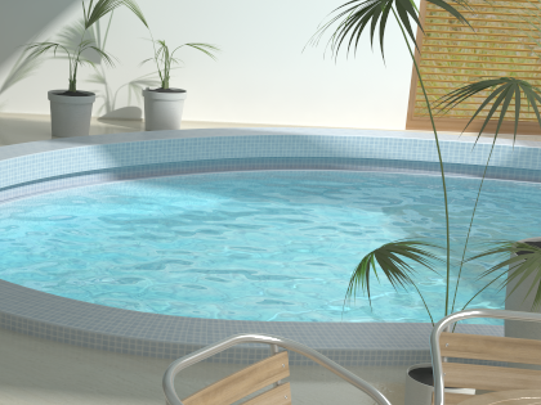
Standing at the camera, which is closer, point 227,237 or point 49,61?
point 227,237

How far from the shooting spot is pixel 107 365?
4.75 m

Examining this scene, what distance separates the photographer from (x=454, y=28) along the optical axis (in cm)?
1900

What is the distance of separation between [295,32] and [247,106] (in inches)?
32.4

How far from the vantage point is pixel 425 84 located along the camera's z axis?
63.6ft

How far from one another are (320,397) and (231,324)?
697 mm

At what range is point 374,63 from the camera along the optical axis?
11189 mm

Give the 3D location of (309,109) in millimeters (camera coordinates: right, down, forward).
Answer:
(374, -895, 11177)

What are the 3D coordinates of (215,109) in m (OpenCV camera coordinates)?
(-0.53, -0.89, 11.01)

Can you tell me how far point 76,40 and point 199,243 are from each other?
143 inches

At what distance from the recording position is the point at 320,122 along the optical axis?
1123 cm

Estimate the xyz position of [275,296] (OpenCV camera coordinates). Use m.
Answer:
(0.03, 0.55, 6.73)

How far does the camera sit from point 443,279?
738cm

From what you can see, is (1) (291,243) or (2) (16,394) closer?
(2) (16,394)

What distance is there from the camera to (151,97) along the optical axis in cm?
1025

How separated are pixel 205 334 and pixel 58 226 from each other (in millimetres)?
3124

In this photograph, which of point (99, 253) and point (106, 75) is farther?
point (106, 75)

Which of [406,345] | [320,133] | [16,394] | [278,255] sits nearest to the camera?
[16,394]

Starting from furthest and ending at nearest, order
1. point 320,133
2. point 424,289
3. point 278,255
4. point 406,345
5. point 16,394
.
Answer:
point 320,133
point 278,255
point 424,289
point 406,345
point 16,394

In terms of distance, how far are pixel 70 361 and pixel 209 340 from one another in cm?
61

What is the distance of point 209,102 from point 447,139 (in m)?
2.26

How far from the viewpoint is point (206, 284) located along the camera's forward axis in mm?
6834

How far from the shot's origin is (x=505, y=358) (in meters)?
3.47
